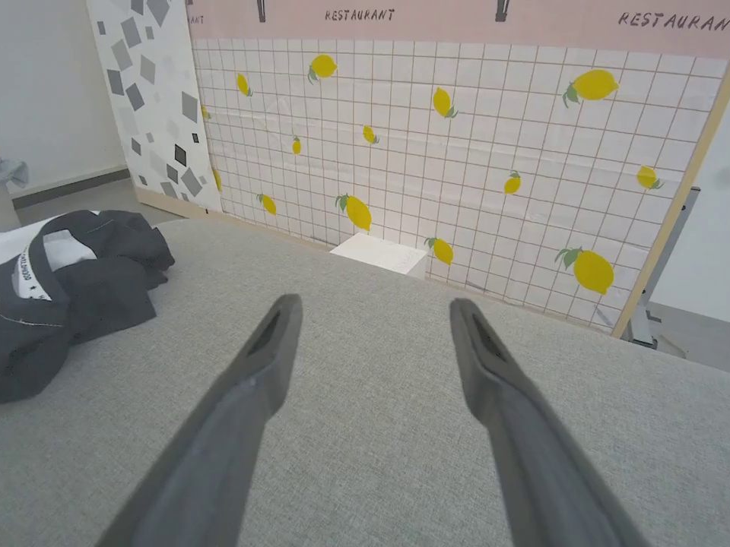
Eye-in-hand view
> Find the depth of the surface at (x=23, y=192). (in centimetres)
152.8 cm
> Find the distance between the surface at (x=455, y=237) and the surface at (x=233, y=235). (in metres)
0.566 m
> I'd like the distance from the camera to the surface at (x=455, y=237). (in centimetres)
92.4 cm
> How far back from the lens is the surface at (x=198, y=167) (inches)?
50.8 in
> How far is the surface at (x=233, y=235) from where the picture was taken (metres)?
0.542 m
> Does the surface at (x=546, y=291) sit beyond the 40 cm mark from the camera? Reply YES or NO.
YES
